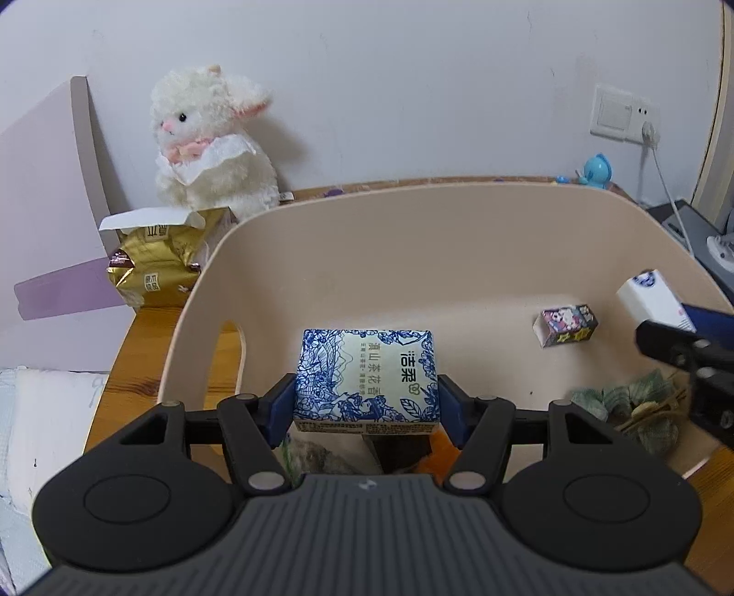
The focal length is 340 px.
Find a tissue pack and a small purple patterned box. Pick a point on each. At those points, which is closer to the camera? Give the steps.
Tissue pack: at (363, 381), depth ≈ 14.0 cm
Small purple patterned box: at (574, 323), depth ≈ 23.7 cm
Depths: 14.0 < 23.7
Answer: tissue pack
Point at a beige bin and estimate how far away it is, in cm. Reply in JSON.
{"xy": [467, 263], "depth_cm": 25.0}
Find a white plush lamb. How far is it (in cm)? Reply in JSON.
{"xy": [210, 164], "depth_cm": 31.5}
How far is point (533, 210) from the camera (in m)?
0.223
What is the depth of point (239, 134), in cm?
35.2
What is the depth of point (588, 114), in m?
0.411
